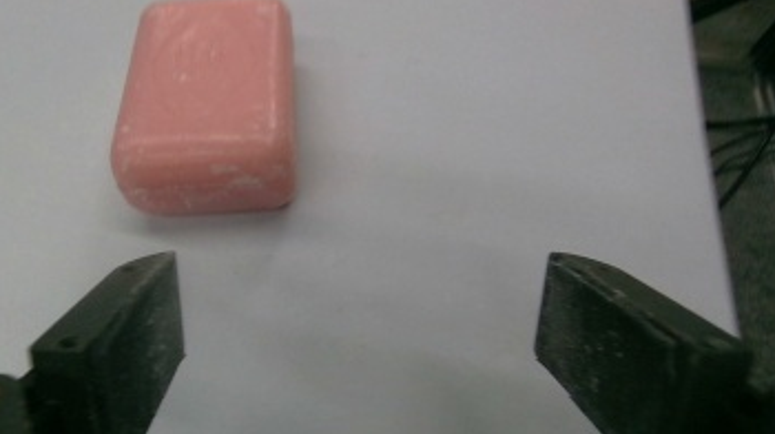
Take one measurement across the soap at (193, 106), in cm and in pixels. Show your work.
Physical span ≈ 5.1 cm
Endpoints: (120, 109), (293, 103)
Span in the image = √((293 − 120)² + (109 − 103)²) = 173 px
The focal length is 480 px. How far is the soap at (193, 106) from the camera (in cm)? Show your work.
Distance from the camera = focal length × physical span / span in the image = 480 × 5.1 / 173 = 14.2 cm
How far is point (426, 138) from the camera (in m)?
0.162
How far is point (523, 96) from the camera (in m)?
0.168
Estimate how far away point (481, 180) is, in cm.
15.2
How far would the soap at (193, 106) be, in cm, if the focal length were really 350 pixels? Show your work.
Distance from the camera = focal length × physical span / span in the image = 350 × 5.1 / 173 = 10.3 cm
